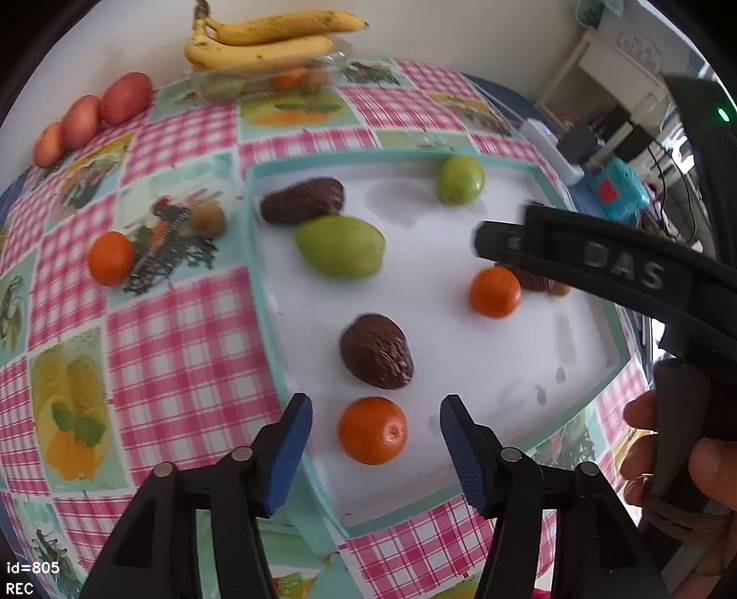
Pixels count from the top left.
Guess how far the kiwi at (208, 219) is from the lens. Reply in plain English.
Maybe 157 mm.
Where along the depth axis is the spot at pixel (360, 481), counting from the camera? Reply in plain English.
Depth: 146 mm.
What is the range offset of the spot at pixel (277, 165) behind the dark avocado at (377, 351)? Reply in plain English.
Estimated 26 mm.
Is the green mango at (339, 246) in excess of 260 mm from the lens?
No.
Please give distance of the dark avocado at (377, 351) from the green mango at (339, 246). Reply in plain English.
Estimated: 60 mm.
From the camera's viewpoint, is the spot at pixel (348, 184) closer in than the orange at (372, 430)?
No.
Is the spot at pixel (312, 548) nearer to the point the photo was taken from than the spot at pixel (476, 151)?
Yes.
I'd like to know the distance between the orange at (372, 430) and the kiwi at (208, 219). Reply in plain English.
Roughly 165 mm.
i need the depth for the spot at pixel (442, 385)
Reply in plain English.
The depth is 173 mm.
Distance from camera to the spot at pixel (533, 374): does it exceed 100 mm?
Yes.
